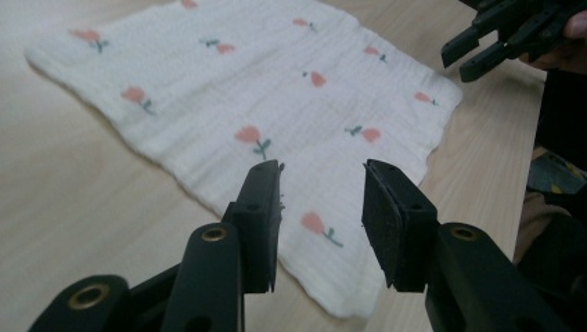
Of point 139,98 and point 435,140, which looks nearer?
point 139,98

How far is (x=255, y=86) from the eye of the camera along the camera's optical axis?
9.95 inches

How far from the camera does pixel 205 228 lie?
0.07m

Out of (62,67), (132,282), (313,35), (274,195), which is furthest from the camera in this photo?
(313,35)

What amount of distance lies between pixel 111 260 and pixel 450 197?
23.4cm

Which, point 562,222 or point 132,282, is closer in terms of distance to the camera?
point 132,282

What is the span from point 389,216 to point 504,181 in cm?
24.3

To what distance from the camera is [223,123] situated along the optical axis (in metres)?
0.22

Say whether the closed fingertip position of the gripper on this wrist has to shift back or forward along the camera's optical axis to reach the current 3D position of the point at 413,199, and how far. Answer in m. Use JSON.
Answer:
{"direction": "back", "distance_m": 0.034}

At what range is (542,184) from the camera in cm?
129.9

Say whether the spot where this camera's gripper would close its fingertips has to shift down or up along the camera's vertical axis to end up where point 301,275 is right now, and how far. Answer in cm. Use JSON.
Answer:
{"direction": "down", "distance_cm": 5.5}

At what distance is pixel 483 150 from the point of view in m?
0.28

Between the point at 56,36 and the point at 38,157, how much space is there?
116 millimetres

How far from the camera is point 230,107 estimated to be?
0.762 feet

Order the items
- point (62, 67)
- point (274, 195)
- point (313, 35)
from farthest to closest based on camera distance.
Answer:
point (313, 35) > point (62, 67) > point (274, 195)

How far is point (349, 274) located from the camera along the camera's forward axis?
179mm

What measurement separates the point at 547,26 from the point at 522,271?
23.2 cm

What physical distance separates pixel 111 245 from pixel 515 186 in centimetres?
31.3

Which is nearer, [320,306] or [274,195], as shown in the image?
[274,195]

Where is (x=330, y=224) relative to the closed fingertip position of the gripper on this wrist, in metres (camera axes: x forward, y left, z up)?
(0.081, -0.014, -0.031)

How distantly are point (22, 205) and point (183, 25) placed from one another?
0.20m

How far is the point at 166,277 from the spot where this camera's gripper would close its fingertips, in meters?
0.06

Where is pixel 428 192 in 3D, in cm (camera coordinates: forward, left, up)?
(23.3, -10.5, -2.1)

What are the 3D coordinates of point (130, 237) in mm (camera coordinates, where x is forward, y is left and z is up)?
(160, 87, -38)

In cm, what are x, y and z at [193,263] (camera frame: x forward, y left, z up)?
(6.1, 2.1, -2.0)

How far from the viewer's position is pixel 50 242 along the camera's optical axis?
5.86 inches

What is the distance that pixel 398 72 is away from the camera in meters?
0.33
